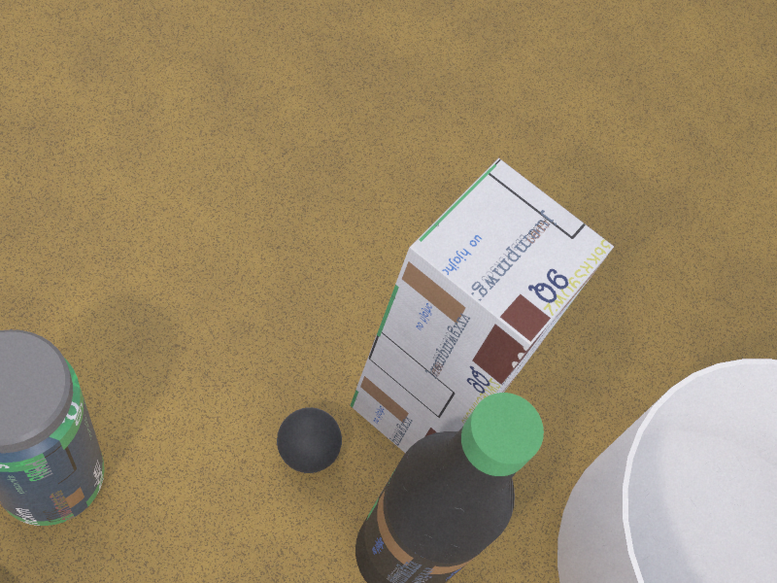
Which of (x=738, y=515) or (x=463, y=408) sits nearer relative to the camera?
(x=463, y=408)

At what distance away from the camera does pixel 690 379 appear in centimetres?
54.1

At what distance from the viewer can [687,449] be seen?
2.112 feet

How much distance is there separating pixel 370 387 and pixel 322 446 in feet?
0.149

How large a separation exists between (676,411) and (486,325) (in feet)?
0.745

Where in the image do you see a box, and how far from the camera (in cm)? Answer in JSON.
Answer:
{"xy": [473, 305], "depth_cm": 43.5}

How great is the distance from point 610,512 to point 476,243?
0.178m

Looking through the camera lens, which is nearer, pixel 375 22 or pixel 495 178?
pixel 495 178

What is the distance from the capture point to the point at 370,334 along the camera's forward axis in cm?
64.8

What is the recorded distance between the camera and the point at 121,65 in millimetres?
714

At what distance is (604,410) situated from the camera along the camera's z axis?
651 mm

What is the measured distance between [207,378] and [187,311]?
0.049 metres

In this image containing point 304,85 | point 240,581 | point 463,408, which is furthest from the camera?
point 304,85

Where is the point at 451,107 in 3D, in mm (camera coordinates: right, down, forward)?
(49, -144, 749)

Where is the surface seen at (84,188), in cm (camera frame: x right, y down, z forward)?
(-21.0, -7.1, 66.2)

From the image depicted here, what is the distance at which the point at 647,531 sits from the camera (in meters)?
0.613

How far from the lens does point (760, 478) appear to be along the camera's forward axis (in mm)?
643

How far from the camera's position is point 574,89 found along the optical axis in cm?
77.8
